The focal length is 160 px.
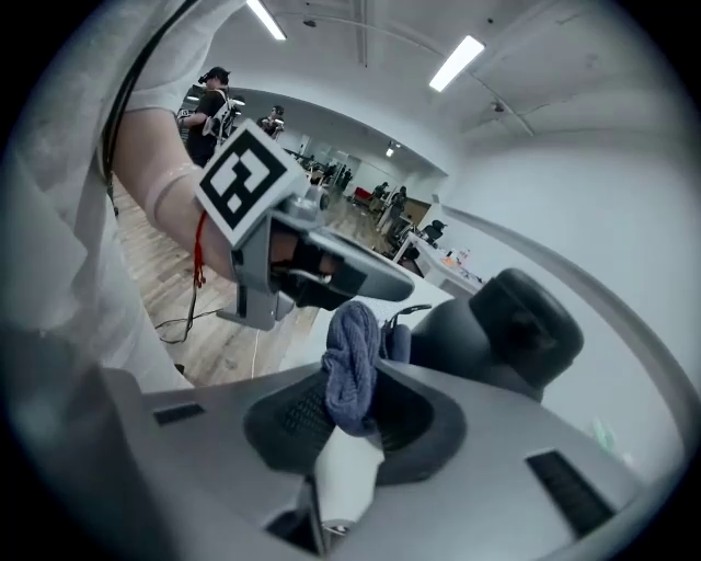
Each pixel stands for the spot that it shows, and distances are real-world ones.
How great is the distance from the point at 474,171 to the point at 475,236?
61.26 inches

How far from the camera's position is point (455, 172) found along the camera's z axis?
10.174ft

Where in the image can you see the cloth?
(354, 361)

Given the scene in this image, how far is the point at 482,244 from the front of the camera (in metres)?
2.024

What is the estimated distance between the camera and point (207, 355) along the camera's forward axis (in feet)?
2.300

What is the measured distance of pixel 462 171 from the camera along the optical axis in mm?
2915

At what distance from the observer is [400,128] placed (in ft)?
9.028

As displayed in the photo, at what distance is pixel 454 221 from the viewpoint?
112.76 inches

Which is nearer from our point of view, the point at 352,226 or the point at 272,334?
the point at 272,334

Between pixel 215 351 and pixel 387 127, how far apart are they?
4431 millimetres

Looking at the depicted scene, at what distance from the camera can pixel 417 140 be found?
112.20 inches

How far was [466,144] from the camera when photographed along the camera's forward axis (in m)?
2.701

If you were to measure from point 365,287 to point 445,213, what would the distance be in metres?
4.004

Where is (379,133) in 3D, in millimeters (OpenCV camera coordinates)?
(552, -3185, 2916)

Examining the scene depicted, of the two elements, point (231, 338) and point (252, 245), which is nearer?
point (252, 245)

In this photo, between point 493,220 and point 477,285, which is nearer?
point 477,285

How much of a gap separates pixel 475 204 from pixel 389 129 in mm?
2381

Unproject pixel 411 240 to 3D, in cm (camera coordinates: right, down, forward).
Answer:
(69.5, -46.2, 193.2)
